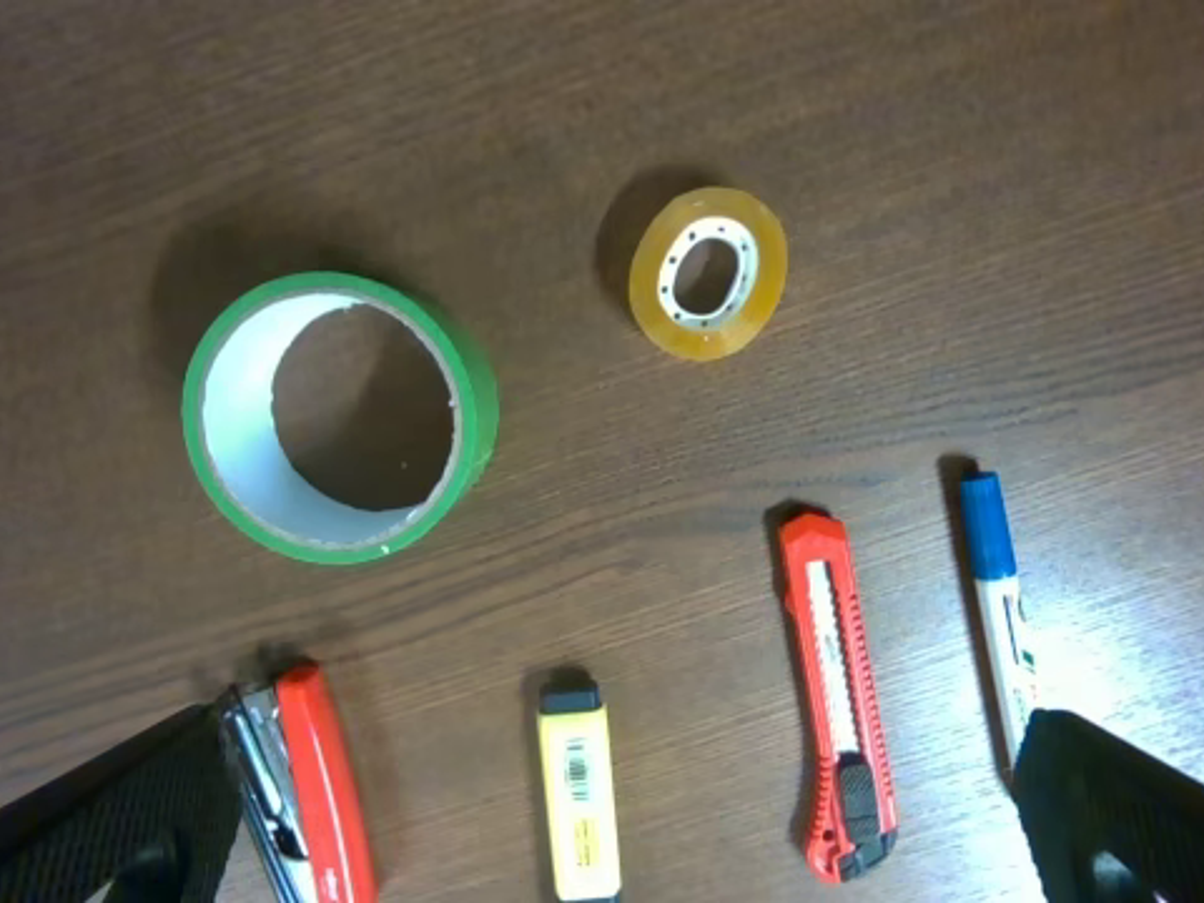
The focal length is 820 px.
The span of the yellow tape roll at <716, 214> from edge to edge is 5.0 cm.
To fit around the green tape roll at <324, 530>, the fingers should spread 8.9 cm.
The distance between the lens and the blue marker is 29.3 cm.
